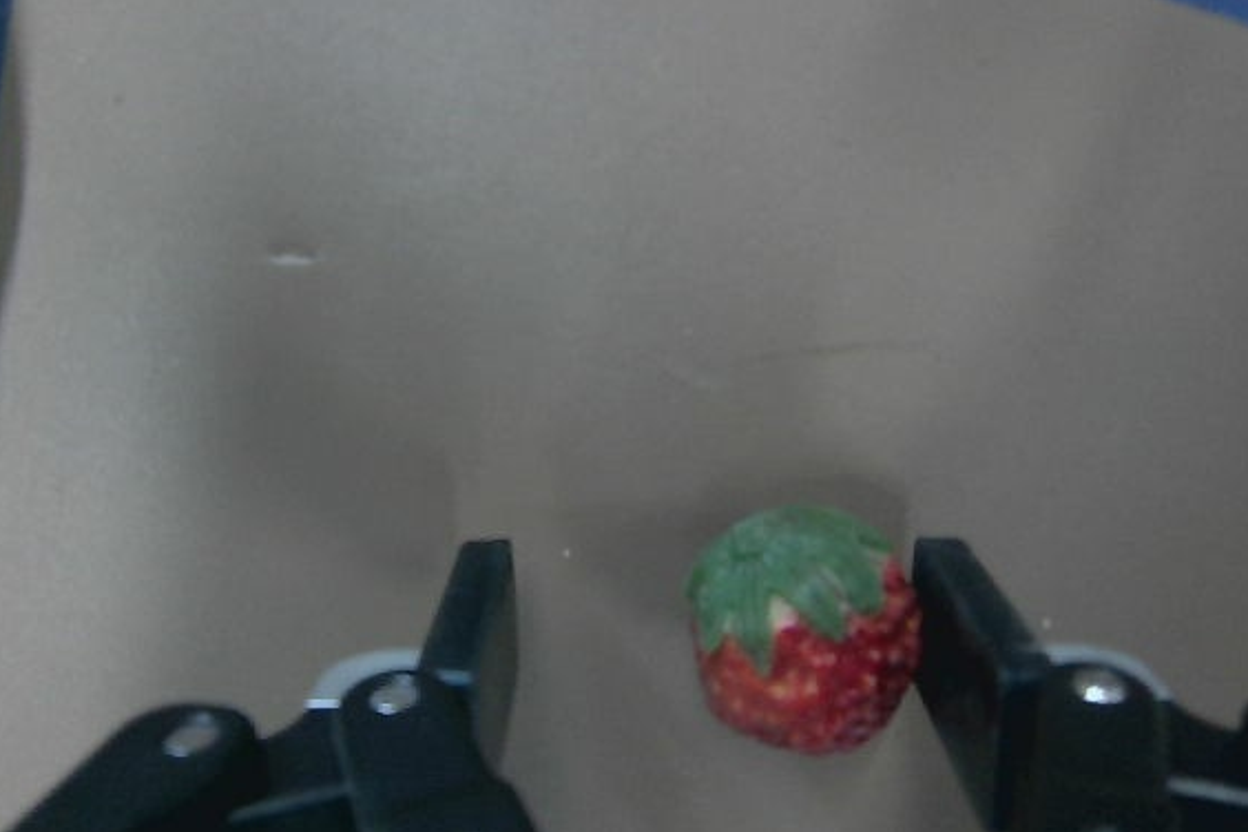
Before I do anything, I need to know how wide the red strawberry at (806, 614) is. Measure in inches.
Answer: 1.2
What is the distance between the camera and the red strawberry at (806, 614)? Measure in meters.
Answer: 0.133
